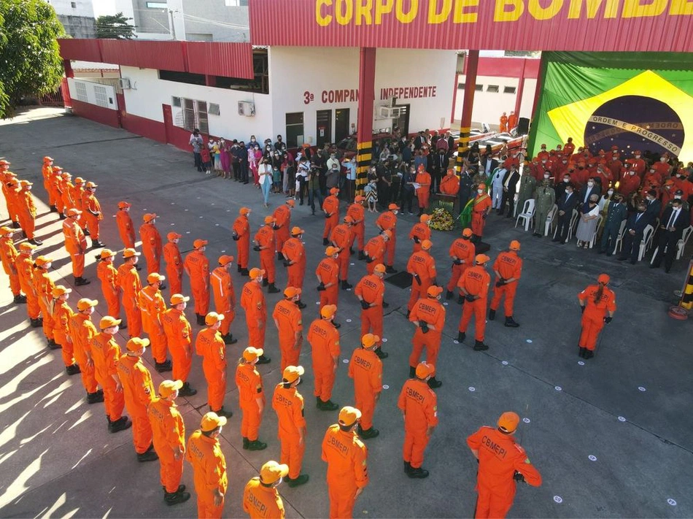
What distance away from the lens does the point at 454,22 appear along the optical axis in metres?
11.3

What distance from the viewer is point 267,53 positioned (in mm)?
17812

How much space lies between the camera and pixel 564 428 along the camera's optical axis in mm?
6680

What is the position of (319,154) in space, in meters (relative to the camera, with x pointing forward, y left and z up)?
(16.05, 0.91, 3.51)

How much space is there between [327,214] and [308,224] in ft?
8.04

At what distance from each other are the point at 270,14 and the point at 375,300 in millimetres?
12305

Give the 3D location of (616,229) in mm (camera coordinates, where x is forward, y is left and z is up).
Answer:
(12031, -6775, 750)

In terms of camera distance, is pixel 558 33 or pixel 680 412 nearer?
pixel 680 412

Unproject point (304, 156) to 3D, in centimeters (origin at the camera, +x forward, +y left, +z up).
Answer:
(1587, 139, 340)

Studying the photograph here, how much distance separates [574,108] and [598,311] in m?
13.2

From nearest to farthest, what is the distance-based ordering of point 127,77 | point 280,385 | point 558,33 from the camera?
point 280,385 < point 558,33 < point 127,77

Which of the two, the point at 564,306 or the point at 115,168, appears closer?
the point at 564,306

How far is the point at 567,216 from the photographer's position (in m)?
12.7

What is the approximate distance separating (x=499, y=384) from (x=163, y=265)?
8099mm

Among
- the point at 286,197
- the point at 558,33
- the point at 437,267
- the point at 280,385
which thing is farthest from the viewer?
the point at 286,197

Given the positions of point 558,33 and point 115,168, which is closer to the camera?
point 558,33

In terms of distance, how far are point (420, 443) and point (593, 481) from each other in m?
2.24

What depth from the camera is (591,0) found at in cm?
918

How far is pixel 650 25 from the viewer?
8.65 meters

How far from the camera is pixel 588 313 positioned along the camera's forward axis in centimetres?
789

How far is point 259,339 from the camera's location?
25.2ft

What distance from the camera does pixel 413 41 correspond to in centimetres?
1218

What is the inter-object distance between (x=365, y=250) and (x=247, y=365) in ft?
14.7
